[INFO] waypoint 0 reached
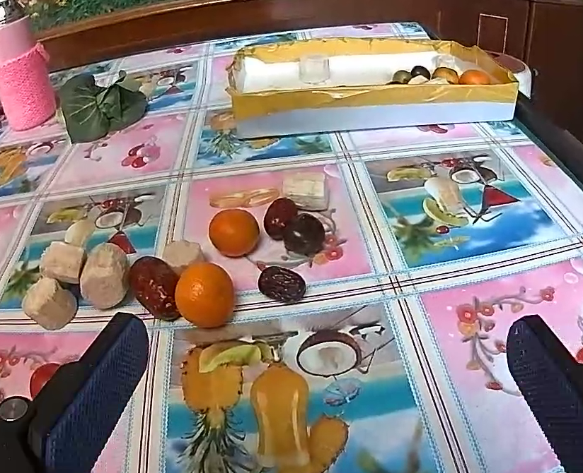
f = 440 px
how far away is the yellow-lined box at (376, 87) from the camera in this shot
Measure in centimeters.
around 36.9 centimeters
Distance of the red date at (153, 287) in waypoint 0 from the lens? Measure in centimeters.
around 24.4 centimeters
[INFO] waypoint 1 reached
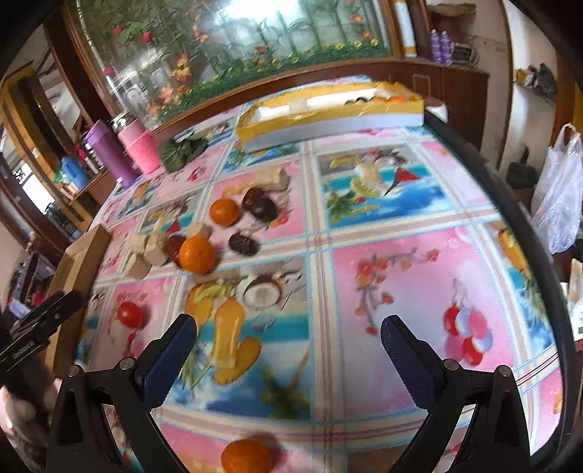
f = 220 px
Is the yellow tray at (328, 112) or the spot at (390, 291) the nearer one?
the spot at (390, 291)
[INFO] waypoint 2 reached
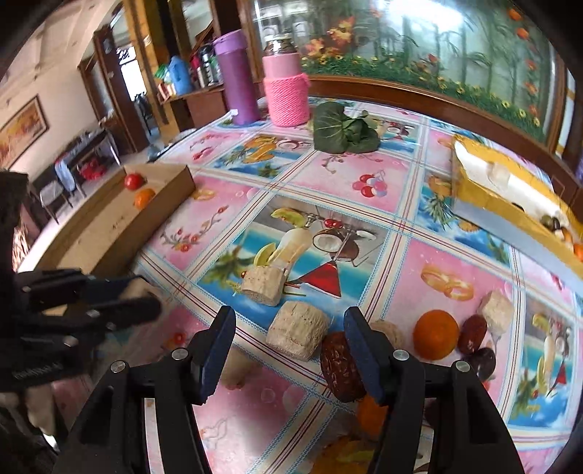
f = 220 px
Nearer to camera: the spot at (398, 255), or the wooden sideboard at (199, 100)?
the spot at (398, 255)
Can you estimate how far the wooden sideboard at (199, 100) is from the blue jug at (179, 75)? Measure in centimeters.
around 33.8 centimeters
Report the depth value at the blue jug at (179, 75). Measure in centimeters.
around 116.4 centimeters
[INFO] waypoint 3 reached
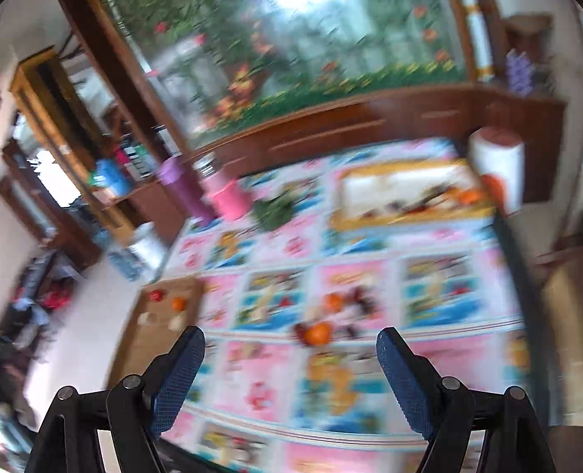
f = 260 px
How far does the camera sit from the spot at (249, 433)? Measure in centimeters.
around 28.1 centimeters
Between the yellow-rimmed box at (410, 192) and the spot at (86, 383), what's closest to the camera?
the yellow-rimmed box at (410, 192)
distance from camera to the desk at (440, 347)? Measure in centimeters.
around 27.8 centimeters
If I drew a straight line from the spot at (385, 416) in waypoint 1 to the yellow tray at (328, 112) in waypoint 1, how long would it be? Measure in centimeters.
around 33.2 centimeters
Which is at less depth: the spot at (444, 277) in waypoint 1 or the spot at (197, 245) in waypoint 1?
the spot at (444, 277) in waypoint 1
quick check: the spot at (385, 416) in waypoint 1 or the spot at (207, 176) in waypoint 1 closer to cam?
the spot at (385, 416) in waypoint 1
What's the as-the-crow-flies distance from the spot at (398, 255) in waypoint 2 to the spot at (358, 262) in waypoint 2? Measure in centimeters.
around 3.7 centimeters
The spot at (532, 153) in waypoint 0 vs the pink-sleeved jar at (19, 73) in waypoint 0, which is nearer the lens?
the spot at (532, 153) in waypoint 0
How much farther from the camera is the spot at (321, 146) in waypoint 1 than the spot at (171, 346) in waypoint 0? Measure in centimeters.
4.7 centimeters
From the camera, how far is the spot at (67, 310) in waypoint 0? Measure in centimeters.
around 25.1 centimeters
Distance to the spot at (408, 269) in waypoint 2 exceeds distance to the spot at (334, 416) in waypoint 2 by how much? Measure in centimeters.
around 5.6 centimeters
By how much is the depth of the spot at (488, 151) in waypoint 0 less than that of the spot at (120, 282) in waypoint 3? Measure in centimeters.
195.5 centimeters
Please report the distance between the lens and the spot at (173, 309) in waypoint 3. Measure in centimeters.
around 52.2 centimeters
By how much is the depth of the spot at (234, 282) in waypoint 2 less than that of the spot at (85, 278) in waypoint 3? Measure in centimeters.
274.9 centimeters
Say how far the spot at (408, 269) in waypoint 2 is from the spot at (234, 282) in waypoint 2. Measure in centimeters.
around 14.2 centimeters
